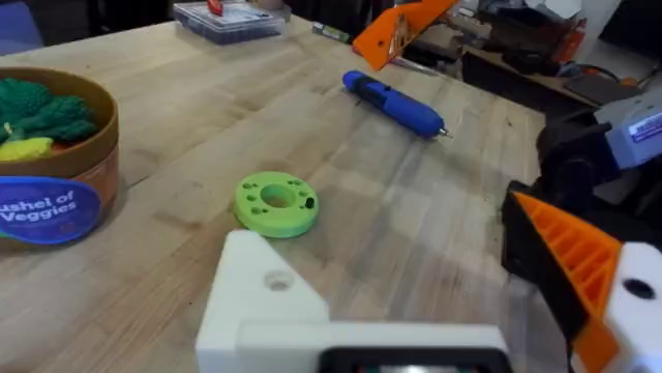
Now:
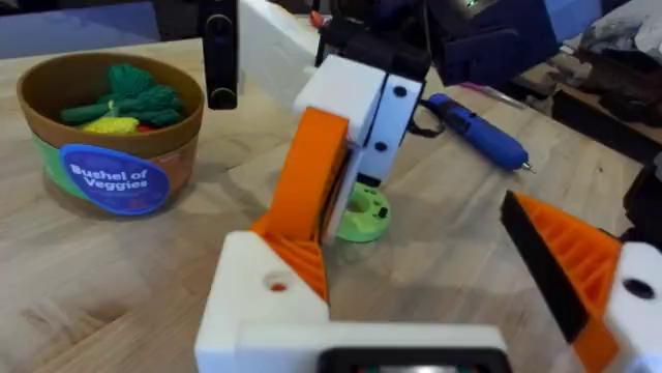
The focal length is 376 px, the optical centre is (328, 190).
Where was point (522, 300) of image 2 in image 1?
[455, 264]
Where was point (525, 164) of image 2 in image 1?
[442, 129]
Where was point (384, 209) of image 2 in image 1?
[310, 199]
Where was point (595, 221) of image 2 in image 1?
[509, 173]
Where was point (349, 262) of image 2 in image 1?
hidden
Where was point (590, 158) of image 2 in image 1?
[498, 114]
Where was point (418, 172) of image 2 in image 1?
[342, 154]
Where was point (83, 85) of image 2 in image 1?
out of view
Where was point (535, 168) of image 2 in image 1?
[451, 132]
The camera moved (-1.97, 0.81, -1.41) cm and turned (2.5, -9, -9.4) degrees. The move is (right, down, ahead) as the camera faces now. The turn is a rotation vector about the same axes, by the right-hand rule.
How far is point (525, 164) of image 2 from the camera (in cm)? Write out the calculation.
In image 1: (442, 129)
Lens distortion: small
Corrected for the turn = (442, 129) rotated by (-2.5, 9, 9.4) degrees = (517, 168)
Parallax in x = 517 - 525 = -8 px, too small to triangulate
Depth ~ 61.4 cm
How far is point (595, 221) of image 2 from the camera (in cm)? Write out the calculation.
In image 1: (509, 173)
Lens distortion: small
Corrected for the turn = (509, 173) rotated by (-2.5, 9, 9.4) degrees = (587, 226)
Parallax in x = 587 - 595 = -8 px, too small to triangulate
Depth ~ 56.5 cm
